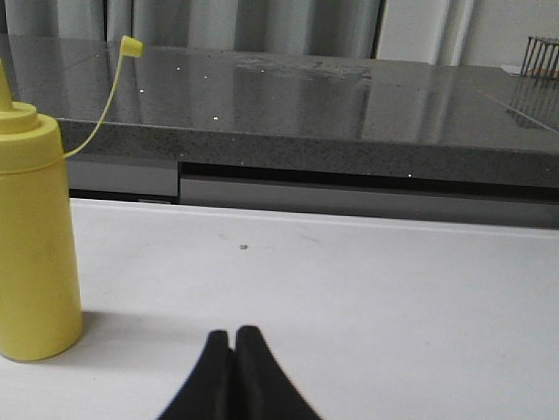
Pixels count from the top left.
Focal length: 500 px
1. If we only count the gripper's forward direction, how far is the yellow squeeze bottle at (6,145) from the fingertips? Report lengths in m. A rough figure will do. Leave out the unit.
0.18
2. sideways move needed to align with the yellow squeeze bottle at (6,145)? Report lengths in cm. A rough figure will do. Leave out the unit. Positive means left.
13
